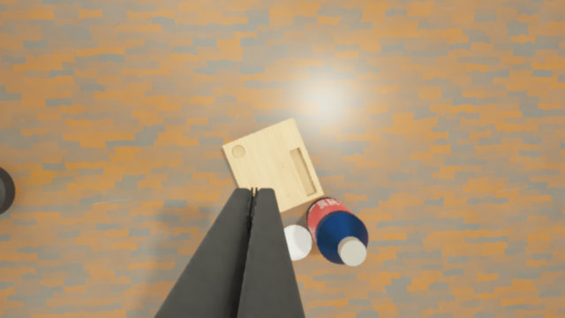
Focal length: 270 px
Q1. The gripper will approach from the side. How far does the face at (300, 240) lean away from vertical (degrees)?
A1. 90

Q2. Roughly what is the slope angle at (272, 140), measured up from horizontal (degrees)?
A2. 0

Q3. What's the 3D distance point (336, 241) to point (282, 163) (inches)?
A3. 6

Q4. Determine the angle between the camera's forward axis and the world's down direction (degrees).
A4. 4

